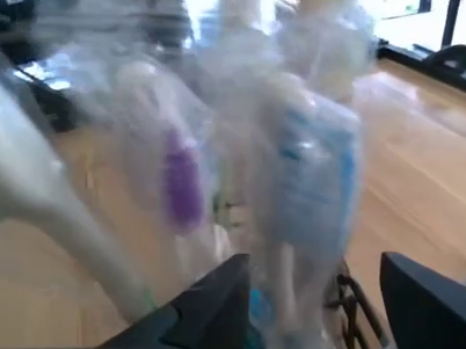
How far is the wrapped blue-bristled toothbrush at <307, 190> displaced vertically from the end effector's aim, in the end effector frame (metres)?
Answer: 0.013 metres up.
Estimate how much forward motion is left before the fingertips draw even with the wrapped blue-bristled toothbrush at <307, 190>. Report lengths in metres.
Answer: Approximately 0.028 metres.
In the left-right direction, how far is the wrapped blue-bristled toothbrush at <307, 190> from the fingers (metres)?
Answer: It's 0.003 metres to the left.
